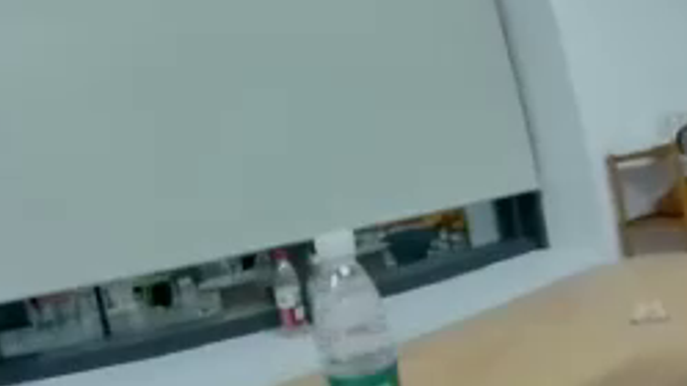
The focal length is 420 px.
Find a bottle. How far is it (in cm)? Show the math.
Location: (346, 337)
Edges: (313, 327), (385, 308)
Size in pixels = √((385 − 313)² + (327 − 308)²) = 74 px
Real size ≈ 5.8 cm
Depth = focal length × real size / size in pixels = 420 × 5.8 / 74 = 32.9 cm
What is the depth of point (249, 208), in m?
1.069
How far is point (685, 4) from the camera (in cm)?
155.1
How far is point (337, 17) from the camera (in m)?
1.200
